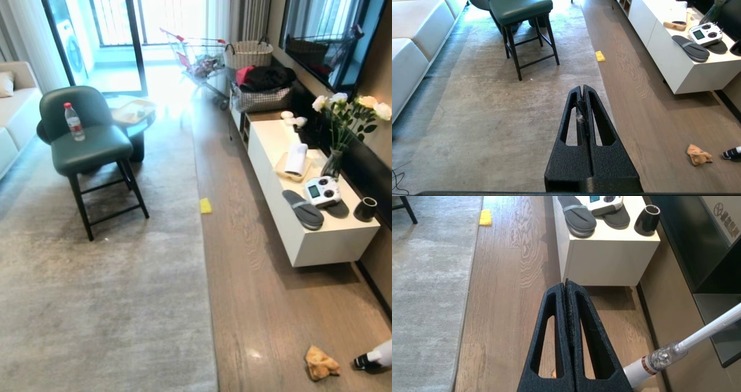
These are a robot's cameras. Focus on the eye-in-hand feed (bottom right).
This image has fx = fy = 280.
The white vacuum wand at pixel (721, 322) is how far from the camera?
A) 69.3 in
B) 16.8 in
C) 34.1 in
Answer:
C
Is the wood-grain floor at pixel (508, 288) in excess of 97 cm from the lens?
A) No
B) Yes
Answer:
B
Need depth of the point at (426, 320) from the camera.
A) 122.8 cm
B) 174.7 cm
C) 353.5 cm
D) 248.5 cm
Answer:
A
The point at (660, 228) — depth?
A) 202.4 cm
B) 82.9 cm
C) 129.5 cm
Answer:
C
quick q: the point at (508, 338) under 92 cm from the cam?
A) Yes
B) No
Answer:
B
